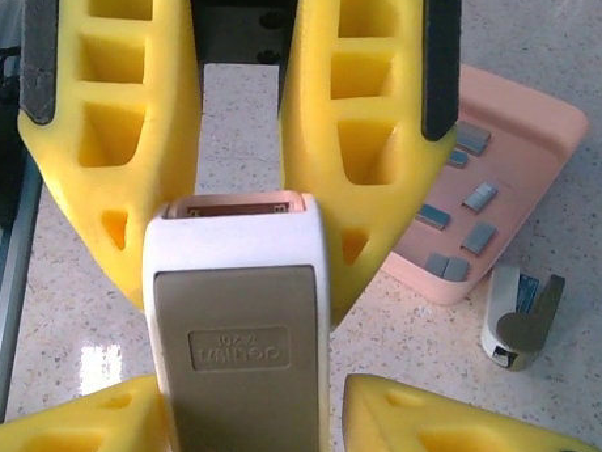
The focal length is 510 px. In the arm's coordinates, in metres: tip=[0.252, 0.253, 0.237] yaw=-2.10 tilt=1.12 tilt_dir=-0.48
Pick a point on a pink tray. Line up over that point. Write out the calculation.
Pink tray: at (537, 129)
Going straight down, the gripper lands at: (256, 400)
Offset right in the image ≈ 0.198 m
Offset up in the image ≈ 0.260 m
Image right, in the arm's axes = (cos(yaw), sin(yaw)) = (cos(-2.10), sin(-2.10)) = (-0.505, -0.863)
Image up, in the arm's axes = (-sin(yaw), cos(yaw)) = (0.863, -0.505)
Move = offset right × image right + offset up × image up = 0.198 × (-0.505, -0.863) + 0.260 × (0.863, -0.505) = (0.124, -0.302) m
New position = tip + move = (0.252, 0.253) + (0.124, -0.302) = (0.376, -0.049) m
Length of the move = √(0.124² + (-0.302)²) = 0.326 m
Lined up already (within 0.02 m)? 0.326 ≥ 0.02, so no
